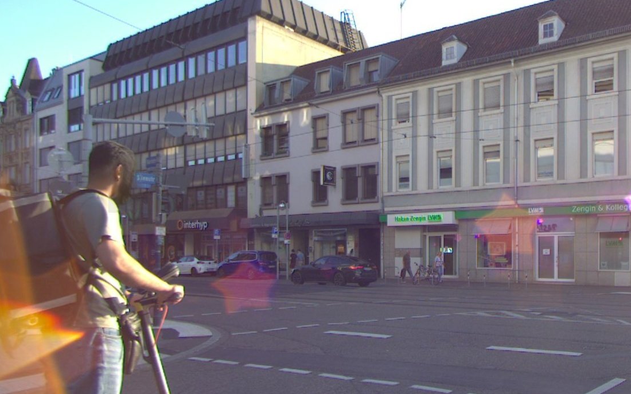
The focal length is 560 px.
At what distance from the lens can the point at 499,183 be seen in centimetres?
2859

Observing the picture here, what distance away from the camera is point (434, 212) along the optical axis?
3032 cm

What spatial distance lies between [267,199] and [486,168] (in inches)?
676

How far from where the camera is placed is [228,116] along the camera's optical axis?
146ft

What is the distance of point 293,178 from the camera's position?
39.2 metres

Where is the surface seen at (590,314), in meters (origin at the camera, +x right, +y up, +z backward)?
(6.01, -2.45, -11.49)

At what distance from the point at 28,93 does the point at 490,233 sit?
57669mm

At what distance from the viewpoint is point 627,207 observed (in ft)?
78.1

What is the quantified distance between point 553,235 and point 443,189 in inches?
266

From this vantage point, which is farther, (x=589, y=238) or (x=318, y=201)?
(x=318, y=201)

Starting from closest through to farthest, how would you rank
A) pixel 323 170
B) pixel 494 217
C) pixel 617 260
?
pixel 617 260 < pixel 494 217 < pixel 323 170

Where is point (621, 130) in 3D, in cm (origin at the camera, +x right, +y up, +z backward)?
(1400, 303, -2441)

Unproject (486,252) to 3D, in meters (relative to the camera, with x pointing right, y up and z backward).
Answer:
(9.36, -2.88, -29.90)

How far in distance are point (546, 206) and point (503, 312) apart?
15.8 meters

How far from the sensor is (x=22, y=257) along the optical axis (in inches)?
89.9

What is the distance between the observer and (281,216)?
124ft

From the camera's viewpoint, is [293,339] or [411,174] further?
[411,174]

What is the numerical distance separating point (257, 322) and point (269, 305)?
3303 mm

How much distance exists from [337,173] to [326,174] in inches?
29.1

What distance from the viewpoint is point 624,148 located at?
24226 mm

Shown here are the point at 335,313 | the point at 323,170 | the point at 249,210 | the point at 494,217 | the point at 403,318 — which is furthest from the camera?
the point at 249,210

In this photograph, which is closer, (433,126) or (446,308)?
(446,308)

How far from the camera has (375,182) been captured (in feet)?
112
